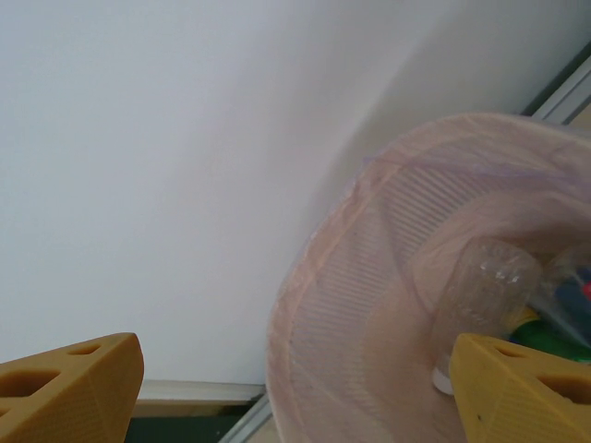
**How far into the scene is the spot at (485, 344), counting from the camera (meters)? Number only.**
0.082

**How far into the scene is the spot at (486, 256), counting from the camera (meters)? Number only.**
0.319

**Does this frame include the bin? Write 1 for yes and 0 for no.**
1

